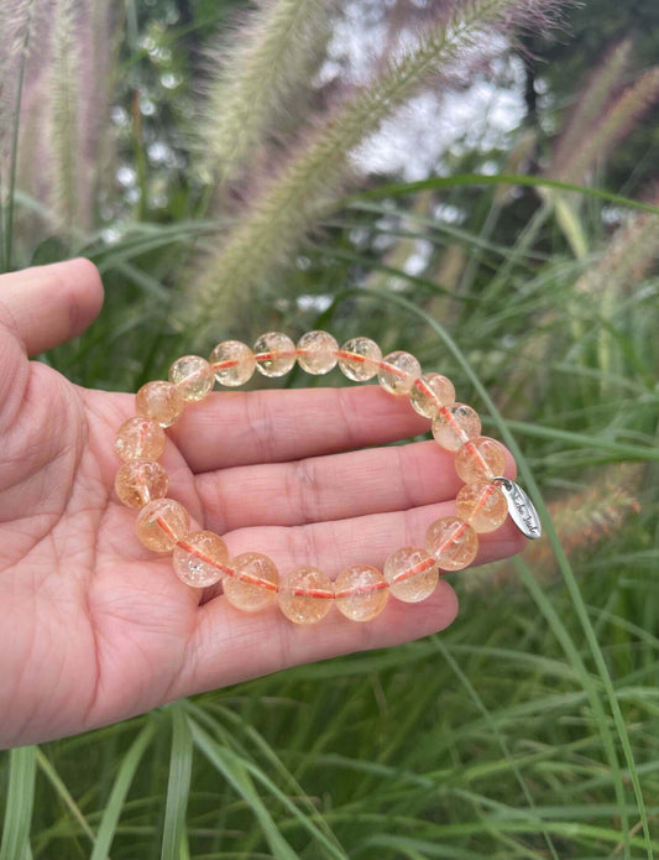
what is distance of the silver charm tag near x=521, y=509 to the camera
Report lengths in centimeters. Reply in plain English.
In camera coordinates, the silver charm tag near x=521, y=509 has a depth of 18.4 centimeters.
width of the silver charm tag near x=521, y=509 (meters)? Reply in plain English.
A gripper closing on the silver charm tag near x=521, y=509 needs an opening of about 0.004 meters.
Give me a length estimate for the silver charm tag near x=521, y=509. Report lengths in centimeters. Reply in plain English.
Measured along its longest side, the silver charm tag near x=521, y=509 is about 1.2 centimeters.
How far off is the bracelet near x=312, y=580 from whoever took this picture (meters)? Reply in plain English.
Seen from the camera, the bracelet near x=312, y=580 lies at a depth of 0.183 meters.
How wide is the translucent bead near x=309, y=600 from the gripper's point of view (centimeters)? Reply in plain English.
The width across the translucent bead near x=309, y=600 works out to 1.0 centimeters.
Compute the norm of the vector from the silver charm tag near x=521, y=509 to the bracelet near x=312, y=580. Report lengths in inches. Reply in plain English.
The distance of the silver charm tag near x=521, y=509 from the bracelet near x=312, y=580 is about 1.5 inches.
